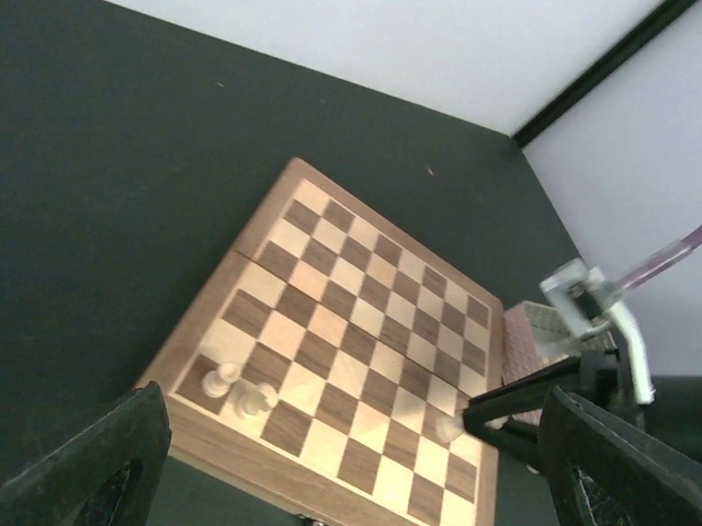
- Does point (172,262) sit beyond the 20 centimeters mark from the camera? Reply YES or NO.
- YES
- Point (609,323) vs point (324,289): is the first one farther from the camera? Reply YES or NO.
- NO
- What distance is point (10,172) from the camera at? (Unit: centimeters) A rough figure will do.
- Roughly 30 centimeters from the viewpoint.
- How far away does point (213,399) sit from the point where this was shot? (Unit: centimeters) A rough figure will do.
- Point (213,399) sits about 27 centimeters away.
